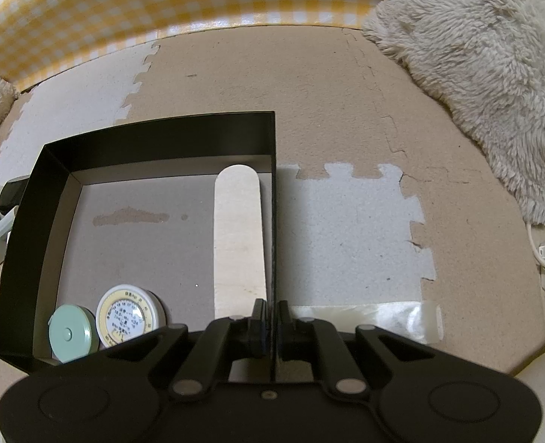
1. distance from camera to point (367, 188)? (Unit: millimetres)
223 millimetres.
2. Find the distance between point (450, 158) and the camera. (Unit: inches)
9.3 inches.
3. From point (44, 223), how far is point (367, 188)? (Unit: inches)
11.0 inches.
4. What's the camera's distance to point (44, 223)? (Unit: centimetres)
17.8 centimetres.
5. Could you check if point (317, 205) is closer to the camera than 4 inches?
No.
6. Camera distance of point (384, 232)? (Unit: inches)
8.1 inches.
